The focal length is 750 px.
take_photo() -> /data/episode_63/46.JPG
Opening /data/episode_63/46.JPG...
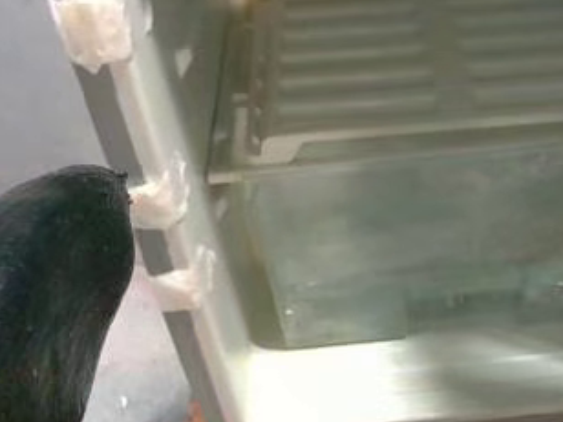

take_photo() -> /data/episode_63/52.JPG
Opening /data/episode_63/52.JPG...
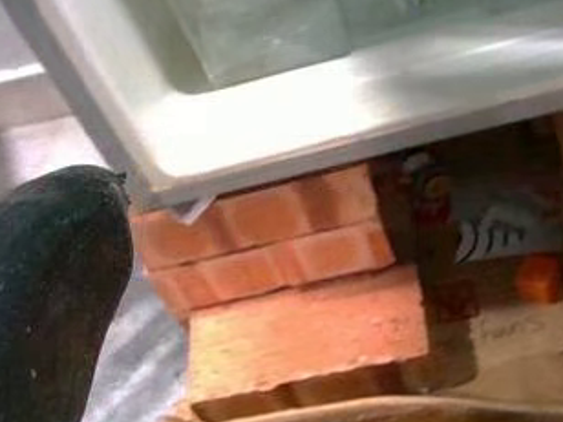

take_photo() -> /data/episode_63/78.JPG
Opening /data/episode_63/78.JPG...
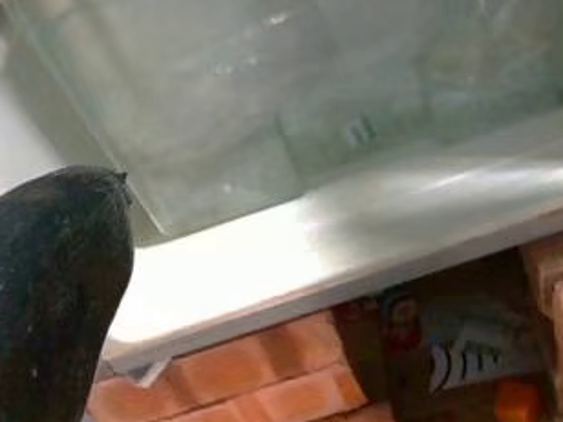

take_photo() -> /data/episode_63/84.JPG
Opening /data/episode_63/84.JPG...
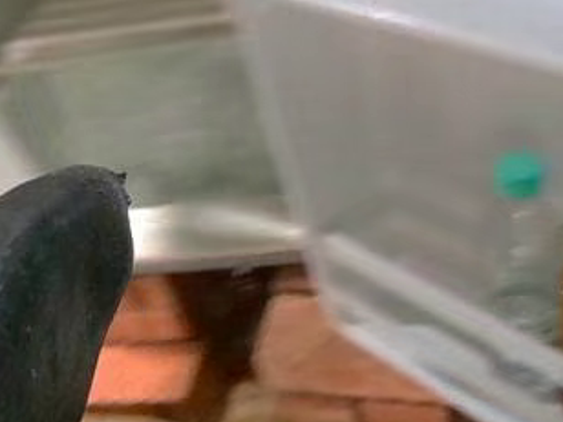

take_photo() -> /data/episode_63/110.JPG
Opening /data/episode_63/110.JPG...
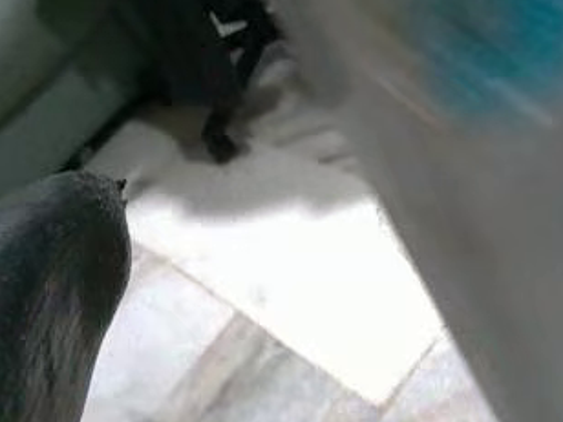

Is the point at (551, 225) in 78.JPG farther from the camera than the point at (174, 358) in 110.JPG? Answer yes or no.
no
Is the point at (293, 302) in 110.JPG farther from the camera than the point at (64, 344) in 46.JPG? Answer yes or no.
yes
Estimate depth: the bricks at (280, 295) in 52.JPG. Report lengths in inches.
25.7 inches
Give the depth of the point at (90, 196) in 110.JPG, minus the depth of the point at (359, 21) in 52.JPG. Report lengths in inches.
-17.9 inches
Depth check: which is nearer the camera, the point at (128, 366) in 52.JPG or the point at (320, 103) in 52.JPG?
the point at (320, 103) in 52.JPG
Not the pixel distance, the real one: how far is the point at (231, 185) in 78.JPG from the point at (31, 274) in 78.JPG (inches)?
18.6 inches
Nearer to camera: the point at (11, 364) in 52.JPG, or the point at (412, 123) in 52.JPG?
the point at (11, 364) in 52.JPG
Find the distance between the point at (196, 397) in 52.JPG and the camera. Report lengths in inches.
24.4 inches
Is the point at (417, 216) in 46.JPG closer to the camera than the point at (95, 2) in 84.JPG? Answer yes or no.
yes
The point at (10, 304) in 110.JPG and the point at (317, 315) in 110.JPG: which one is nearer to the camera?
the point at (10, 304) in 110.JPG
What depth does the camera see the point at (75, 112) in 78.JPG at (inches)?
19.1 inches
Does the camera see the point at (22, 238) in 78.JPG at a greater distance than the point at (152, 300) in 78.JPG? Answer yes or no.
no
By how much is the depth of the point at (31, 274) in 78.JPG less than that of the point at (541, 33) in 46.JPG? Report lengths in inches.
20.8 inches
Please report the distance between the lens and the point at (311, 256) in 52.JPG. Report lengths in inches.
24.5 inches
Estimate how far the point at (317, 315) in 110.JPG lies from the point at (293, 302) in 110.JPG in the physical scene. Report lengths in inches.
1.9 inches
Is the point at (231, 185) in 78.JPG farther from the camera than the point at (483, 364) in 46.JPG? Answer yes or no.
no
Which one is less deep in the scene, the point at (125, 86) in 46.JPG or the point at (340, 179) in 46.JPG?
the point at (125, 86) in 46.JPG
